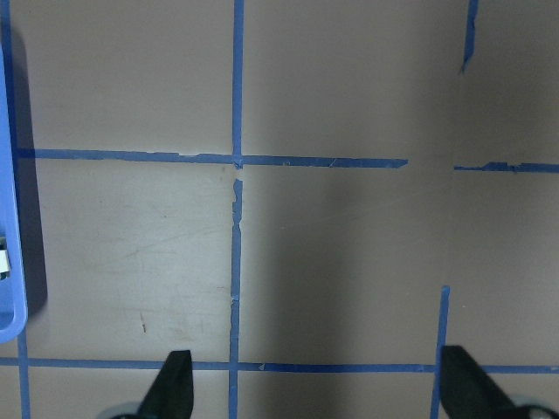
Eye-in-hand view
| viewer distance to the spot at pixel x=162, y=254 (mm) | 451 |
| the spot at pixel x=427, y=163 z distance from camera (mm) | 444 |
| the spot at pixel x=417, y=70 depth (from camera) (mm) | 430 |
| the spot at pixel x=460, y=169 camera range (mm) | 445 |
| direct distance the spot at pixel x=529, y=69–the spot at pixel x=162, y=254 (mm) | 447 |
